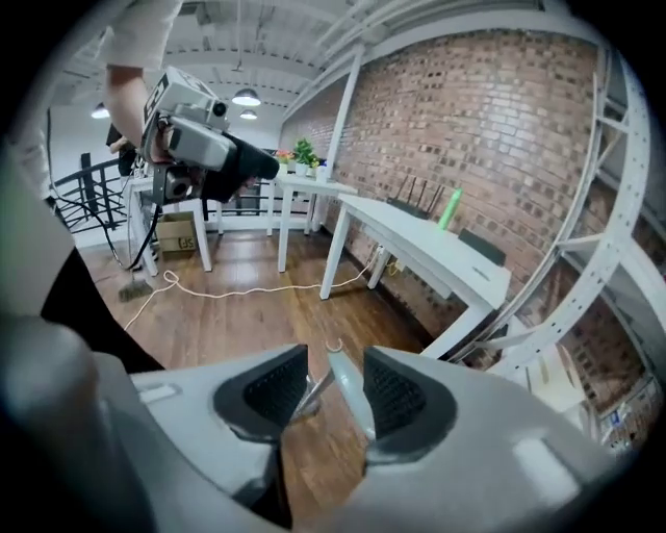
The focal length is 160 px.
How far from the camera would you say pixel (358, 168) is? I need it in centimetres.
around 148.9 cm
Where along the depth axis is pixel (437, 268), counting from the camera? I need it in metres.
around 0.411 m
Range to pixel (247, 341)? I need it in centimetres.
around 77.0 cm
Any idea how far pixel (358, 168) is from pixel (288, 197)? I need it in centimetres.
around 95.5 cm
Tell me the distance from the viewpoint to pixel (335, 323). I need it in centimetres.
around 103.6 cm
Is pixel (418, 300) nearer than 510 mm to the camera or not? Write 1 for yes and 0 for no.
0
